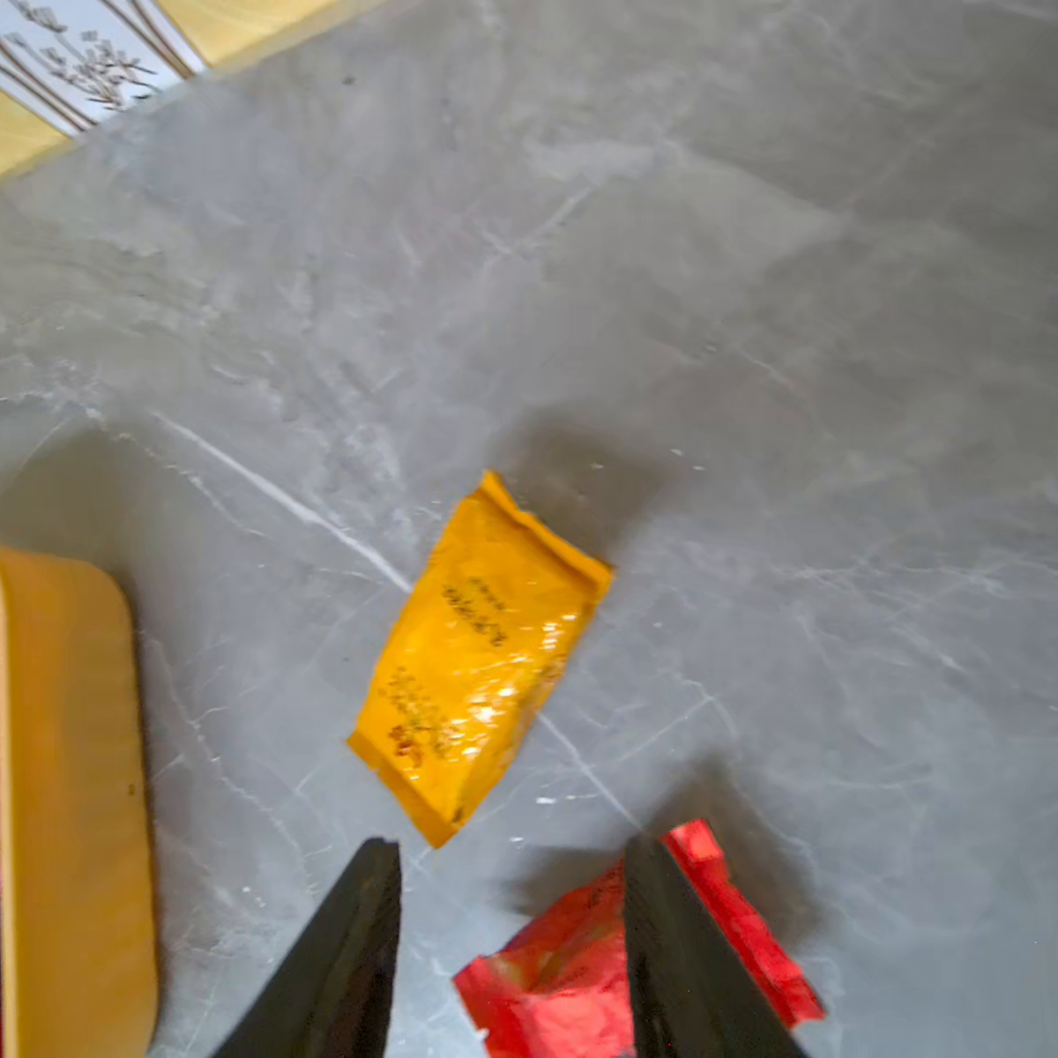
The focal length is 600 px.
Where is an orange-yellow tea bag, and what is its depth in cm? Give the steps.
Pixel: (510, 589)
Edges: (396, 795), (545, 527)
Size in the image = sqrt((545 - 396)^2 + (795 - 527)^2) = 307 px
Actual size ≈ 10.4 cm
Depth = focal length * actual size / size in the image = 600 * 10.4 / 307 = 20.3 cm
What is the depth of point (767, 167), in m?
0.219
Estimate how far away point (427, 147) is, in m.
0.276
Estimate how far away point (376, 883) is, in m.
0.082
